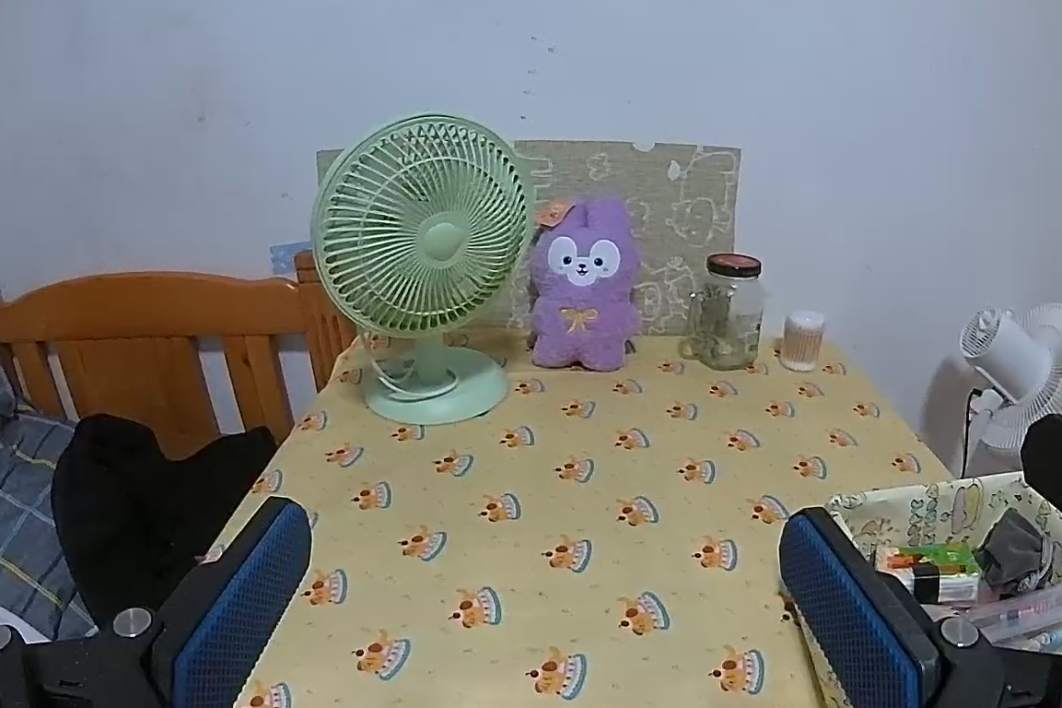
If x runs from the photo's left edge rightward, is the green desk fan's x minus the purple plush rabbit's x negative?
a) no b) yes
b
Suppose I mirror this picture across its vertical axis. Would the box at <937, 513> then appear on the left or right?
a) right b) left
b
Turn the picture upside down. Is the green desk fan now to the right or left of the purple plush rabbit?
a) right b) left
a
